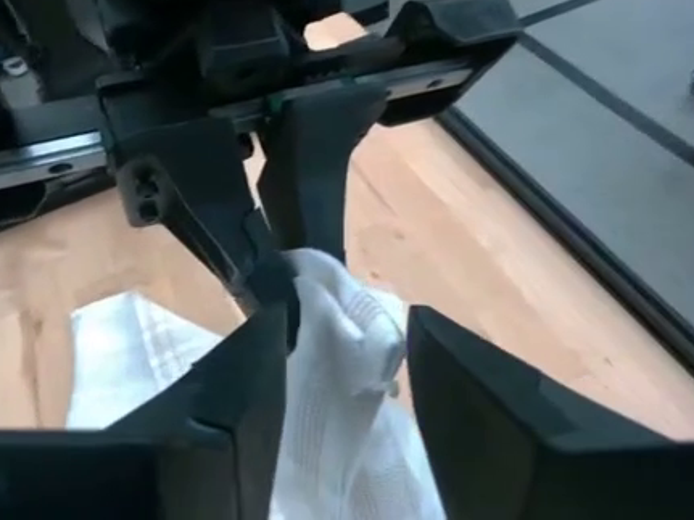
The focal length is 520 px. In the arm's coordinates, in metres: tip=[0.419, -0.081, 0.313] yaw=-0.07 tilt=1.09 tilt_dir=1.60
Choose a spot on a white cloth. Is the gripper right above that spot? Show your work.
White cloth: pixel (340, 369)
Spot straight below the gripper: (359, 357)
Gap right in the picture ~ -0.005 m
Gap up in the picture ~ 0.000 m
Picture right, in the arm's axes = (cos(yaw), sin(yaw)) = (cos(-0.07), sin(-0.07)) = (0.998, -0.070)
Picture up, in the arm's axes = (-sin(yaw), cos(yaw)) = (0.070, 0.998)
Move = gap right * picture right + gap up * picture up = -0.005 * (0.998, -0.070) + 0.000 * (0.070, 0.998) = (-0.005, 0.000) m
Target = tip + move = (0.419, -0.081) + (-0.005, 0.000) = (0.414, -0.081) m
Distance to move = sqrt((-0.005)**2 + 0.000**2) = 0.005 m
Lined up (within 0.02 m)? 0.005 < 0.02, so yes
